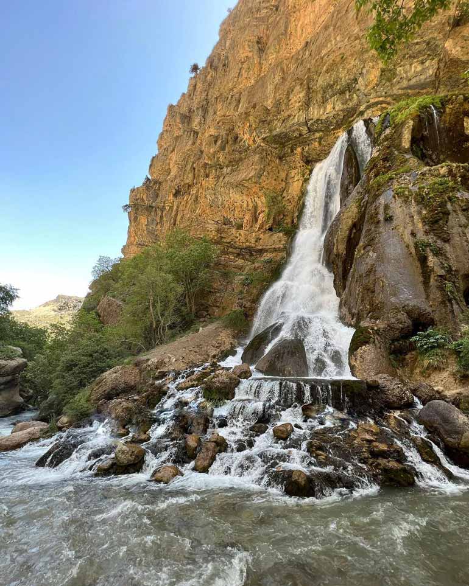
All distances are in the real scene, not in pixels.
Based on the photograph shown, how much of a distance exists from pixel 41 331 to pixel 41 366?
15.6m

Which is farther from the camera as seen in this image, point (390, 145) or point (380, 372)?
point (390, 145)

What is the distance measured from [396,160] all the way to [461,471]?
15078 millimetres

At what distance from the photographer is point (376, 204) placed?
1483cm

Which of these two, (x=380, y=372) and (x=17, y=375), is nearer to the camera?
(x=380, y=372)

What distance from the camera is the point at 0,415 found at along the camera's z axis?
60.0 feet

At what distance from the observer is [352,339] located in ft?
40.8

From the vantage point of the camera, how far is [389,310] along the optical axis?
12148 mm

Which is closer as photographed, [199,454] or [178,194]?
[199,454]

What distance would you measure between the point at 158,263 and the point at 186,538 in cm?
1965

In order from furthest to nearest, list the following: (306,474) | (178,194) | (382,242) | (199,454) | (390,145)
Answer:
(178,194) > (390,145) > (382,242) > (199,454) > (306,474)

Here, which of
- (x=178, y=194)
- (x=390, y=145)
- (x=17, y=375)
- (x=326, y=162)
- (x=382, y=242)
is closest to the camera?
(x=382, y=242)

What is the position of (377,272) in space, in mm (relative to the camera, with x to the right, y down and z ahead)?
(6414, -903, 13273)

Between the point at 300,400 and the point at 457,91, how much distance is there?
857 inches

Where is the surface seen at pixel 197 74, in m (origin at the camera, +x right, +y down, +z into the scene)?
(-6.69, -39.07, 52.81)

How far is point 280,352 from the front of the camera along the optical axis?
13.7 meters

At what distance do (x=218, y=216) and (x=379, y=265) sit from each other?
69.1 ft

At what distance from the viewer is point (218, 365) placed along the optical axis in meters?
15.6

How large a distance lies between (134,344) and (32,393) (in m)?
8.62

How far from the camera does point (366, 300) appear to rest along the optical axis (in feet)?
44.1

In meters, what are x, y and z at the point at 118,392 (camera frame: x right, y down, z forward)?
(-5.43, 4.68, 13.84)

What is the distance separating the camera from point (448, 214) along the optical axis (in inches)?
499

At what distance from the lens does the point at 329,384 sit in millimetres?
9648
